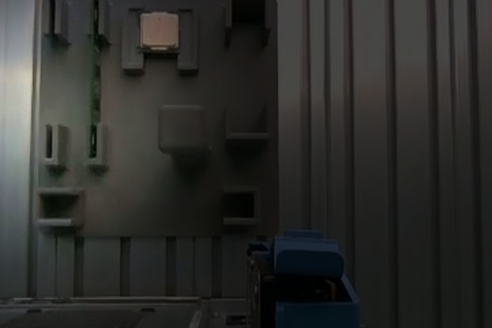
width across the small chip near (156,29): 1.3 inches.
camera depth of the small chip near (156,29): 18.1 inches.
